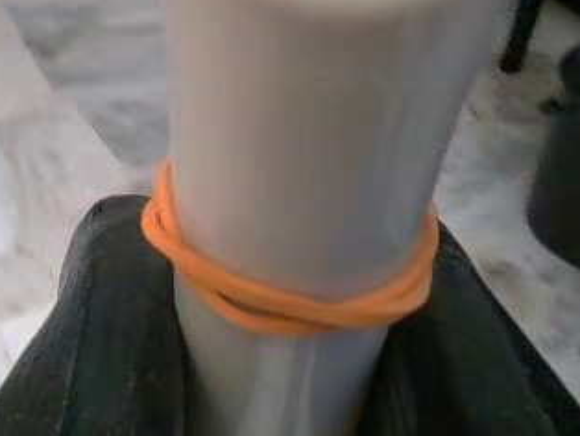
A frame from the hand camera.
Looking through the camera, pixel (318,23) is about 7 cm away.
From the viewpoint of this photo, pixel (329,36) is 7 cm away.
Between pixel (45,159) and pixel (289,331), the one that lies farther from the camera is pixel (45,159).
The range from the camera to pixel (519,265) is 125 cm.
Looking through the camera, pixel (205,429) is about 8 cm away.
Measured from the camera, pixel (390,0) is 7 cm away.
